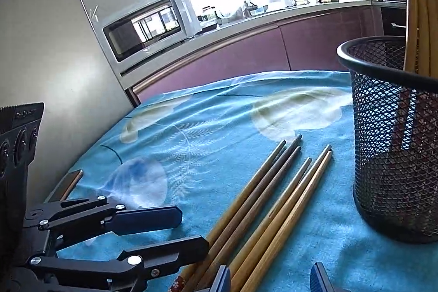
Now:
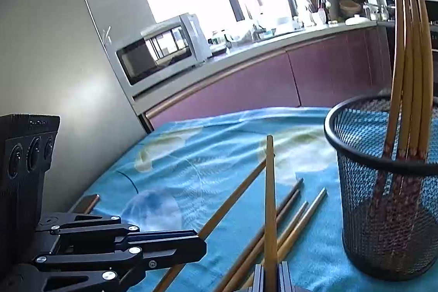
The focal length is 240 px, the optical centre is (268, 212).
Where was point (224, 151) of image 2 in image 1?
[215, 115]
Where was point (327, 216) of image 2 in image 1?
[334, 173]
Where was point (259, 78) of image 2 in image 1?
[250, 52]
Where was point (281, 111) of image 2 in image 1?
[276, 74]
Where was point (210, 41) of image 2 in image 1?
[199, 18]
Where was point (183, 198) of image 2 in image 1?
[169, 163]
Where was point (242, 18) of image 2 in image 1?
out of view
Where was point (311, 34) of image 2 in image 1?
[304, 10]
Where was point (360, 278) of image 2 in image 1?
[378, 240]
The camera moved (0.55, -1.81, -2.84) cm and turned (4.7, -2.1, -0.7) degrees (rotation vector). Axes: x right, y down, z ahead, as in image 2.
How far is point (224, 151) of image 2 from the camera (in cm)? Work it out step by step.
Match in image 1: (215, 115)
Lens distortion: too large to triangulate
Estimated depth ≈ 33.9 cm
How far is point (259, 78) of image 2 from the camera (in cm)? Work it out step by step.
Match in image 1: (250, 52)
Lens distortion: too large to triangulate
Estimated depth ≈ 89.8 cm
